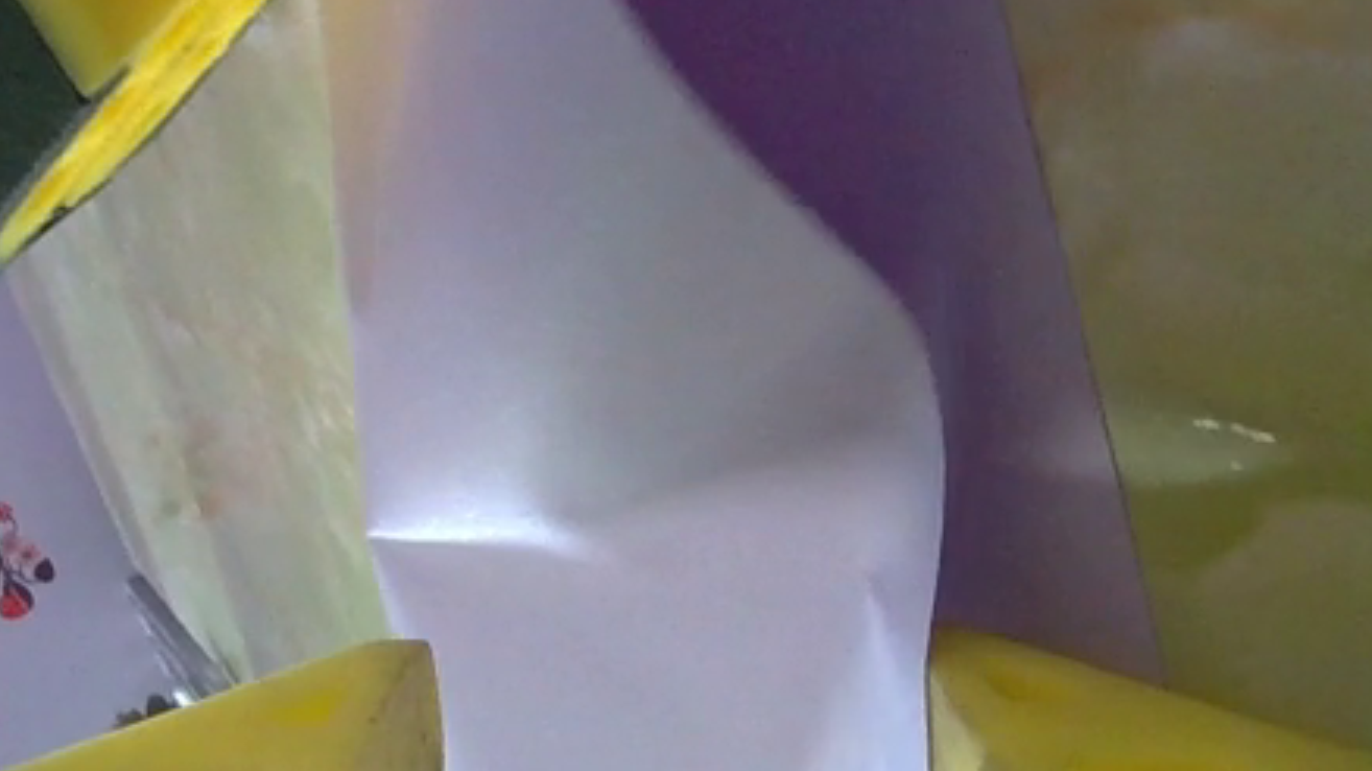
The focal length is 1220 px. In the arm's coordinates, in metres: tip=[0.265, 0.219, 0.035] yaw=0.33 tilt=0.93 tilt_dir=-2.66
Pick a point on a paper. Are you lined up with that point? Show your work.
Paper: pixel (631, 493)
Where the gripper would land, going straight down: (829, 574)
Offset right in the image: about -0.026 m
Offset up in the image: about -0.009 m (as if seen from straight overhead; perspective puts the point's pixel above the landing spot)
Image right, in the arm's axes = (cos(yaw), sin(yaw)) = (cos(0.33), sin(0.33)) = (0.946, 0.324)
Image up, in the arm's axes = (-sin(yaw), cos(yaw)) = (-0.324, 0.946)
Move = offset right * image right + offset up * image up = -0.026 * (0.946, 0.324) + (-0.009) * (-0.324, 0.946) = (-0.022, -0.017) m
New position = tip + move = (0.265, 0.219) + (-0.022, -0.017) = (0.243, 0.202) m
Length of the move = sqrt((-0.022)^2 + (-0.017)^2) = 0.028 m
Lined up (within 0.02 m)? 0.028 >= 0.02, so no
